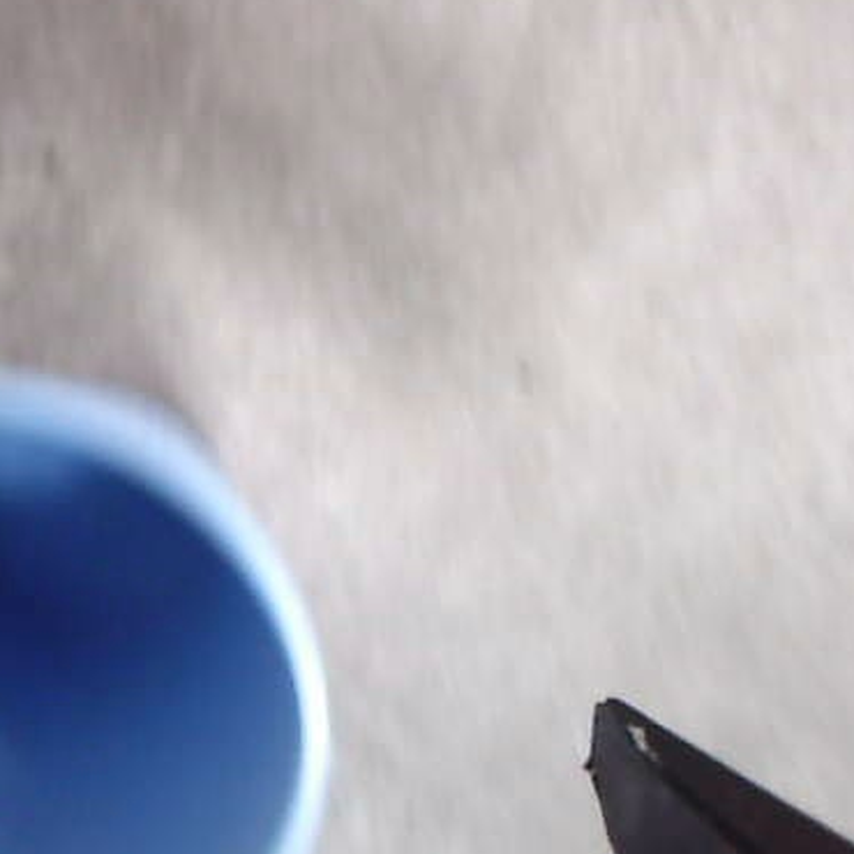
- How much do the fingers need to go left or right to get in line with the cup near (x=75, y=626)?
Options: right: 4.3 cm | left: 4.3 cm
- left: 4.3 cm
- How far should I advance the hand so its fingertips are level with the cup near (x=75, y=626)?
Options: 15.9 cm | 9.4 cm
- 9.4 cm
